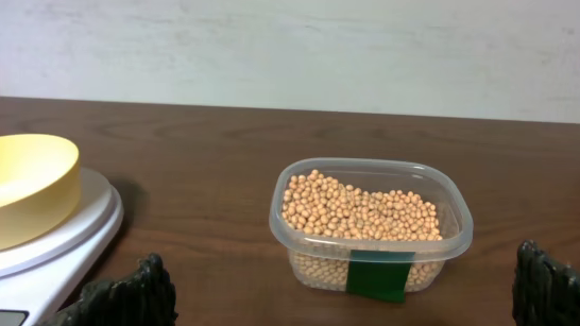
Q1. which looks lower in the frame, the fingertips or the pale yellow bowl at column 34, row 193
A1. The fingertips.

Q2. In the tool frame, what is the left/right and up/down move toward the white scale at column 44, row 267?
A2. 9.0 inches to the left / 4.4 inches down.

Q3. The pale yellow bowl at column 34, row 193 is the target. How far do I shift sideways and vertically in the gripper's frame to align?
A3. 8.7 inches to the left / 2.0 inches down.

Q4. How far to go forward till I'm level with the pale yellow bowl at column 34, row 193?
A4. 5.7 inches.

